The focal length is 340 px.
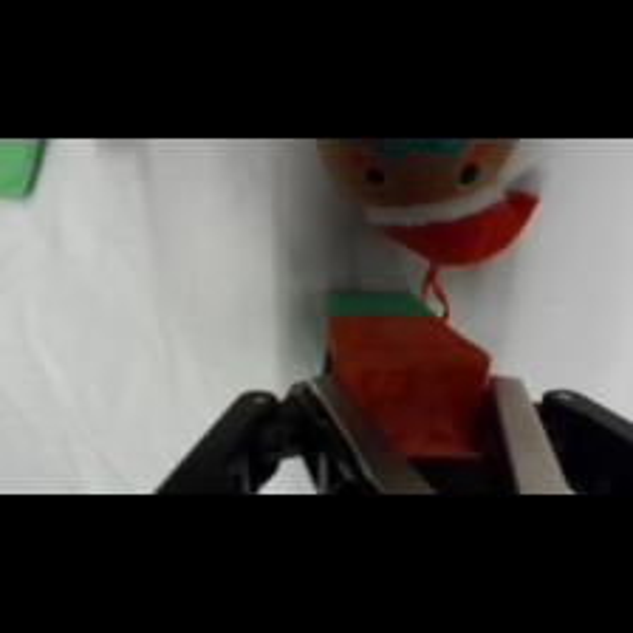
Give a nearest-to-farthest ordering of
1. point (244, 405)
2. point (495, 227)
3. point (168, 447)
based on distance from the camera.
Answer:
point (244, 405), point (495, 227), point (168, 447)

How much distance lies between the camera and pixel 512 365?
0.232 m

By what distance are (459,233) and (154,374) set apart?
213 mm

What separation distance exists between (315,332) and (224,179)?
0.361ft

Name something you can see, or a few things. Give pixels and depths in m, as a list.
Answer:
- green cube (371, 303): 0.199 m
- red cube (408, 380): 0.108 m

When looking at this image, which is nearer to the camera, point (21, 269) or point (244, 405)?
point (244, 405)

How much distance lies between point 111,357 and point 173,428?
0.220ft

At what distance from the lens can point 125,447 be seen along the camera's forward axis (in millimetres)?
258

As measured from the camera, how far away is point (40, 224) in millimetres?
212

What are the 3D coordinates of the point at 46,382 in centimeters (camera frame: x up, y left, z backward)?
(-4.4, 19.3, -24.3)

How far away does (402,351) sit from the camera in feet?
0.377

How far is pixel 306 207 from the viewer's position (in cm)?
20.8

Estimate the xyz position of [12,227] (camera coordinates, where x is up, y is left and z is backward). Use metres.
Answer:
(0.058, 0.190, -0.213)

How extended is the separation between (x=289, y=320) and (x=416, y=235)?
0.336 ft

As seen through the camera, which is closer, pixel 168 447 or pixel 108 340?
pixel 108 340

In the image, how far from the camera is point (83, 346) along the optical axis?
0.771ft

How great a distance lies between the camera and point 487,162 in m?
0.136

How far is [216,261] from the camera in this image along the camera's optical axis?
21.8cm
